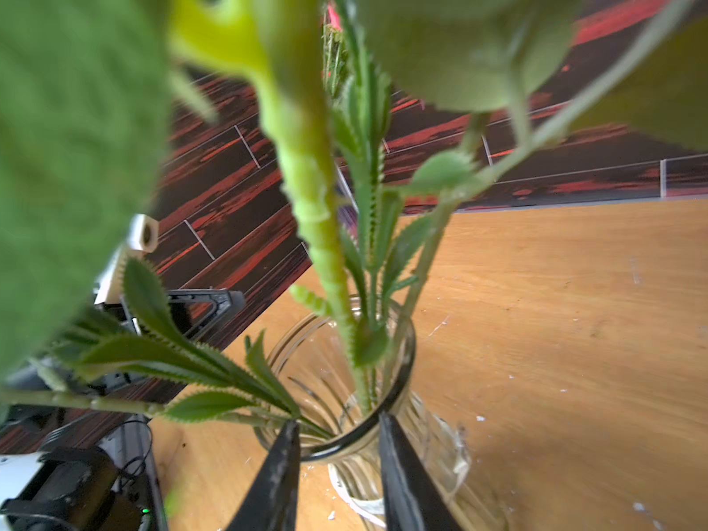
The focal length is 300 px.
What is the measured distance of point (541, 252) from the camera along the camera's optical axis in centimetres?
46.8

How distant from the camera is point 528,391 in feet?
1.06

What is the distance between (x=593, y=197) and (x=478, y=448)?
444mm

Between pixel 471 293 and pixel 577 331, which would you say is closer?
pixel 577 331

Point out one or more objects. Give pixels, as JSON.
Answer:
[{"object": "clear glass vase", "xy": [399, 368]}, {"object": "leafy stalk", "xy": [196, 404]}]

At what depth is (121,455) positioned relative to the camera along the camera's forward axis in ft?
1.69

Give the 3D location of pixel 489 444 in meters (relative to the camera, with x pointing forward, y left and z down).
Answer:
(0.299, -0.129, 0.161)

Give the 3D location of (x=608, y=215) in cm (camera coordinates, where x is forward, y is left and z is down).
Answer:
(46.4, -37.0, -6.8)

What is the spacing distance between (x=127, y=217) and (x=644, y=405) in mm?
384

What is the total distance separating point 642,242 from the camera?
40.5 cm

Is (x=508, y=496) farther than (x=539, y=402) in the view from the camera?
No

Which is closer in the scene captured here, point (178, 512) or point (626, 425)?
point (626, 425)

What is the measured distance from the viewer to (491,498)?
10.41 inches

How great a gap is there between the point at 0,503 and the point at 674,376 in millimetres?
659

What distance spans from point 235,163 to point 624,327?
77.2 cm

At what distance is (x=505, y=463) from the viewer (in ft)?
0.93

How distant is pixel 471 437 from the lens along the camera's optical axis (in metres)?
0.31

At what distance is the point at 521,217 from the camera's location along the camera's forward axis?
55.5 cm
